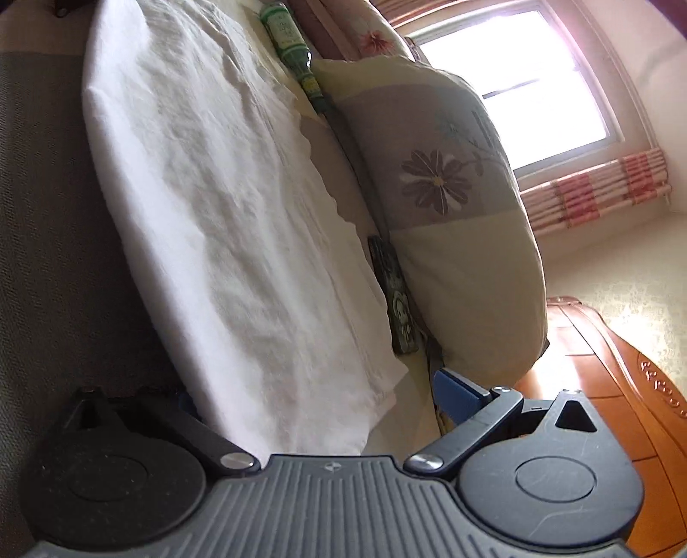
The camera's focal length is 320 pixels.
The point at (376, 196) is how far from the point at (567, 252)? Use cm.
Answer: Just about 225.3 cm.
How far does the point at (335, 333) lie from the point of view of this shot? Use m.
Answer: 0.234 m.
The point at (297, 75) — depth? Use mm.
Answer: Approximately 409 mm.
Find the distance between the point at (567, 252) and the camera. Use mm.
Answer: That's 1925 mm.
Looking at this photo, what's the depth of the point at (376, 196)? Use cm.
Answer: Somewhere near 45.8 cm.
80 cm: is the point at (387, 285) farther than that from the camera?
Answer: no
